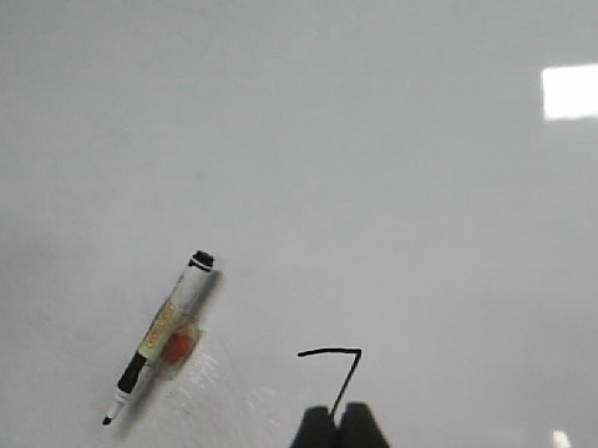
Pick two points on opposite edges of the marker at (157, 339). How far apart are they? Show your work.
Physical span ≈ 13.8 cm
Edge pixels: (105, 424), (210, 255)
Span in pixels = √((210 − 105)² + (424 − 255)²) = 199 px
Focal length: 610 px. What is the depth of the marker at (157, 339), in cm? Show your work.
Distance from the camera = focal length × physical span ÷ span in pixels = 610 × 13.8 ÷ 199 = 42.3 cm
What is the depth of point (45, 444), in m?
0.474
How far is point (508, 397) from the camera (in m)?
0.327
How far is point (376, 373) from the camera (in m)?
0.363
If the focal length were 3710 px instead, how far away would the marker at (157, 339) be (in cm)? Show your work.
Distance from the camera = focal length × physical span ÷ span in pixels = 3710 × 13.8 ÷ 199 = 257.3 cm
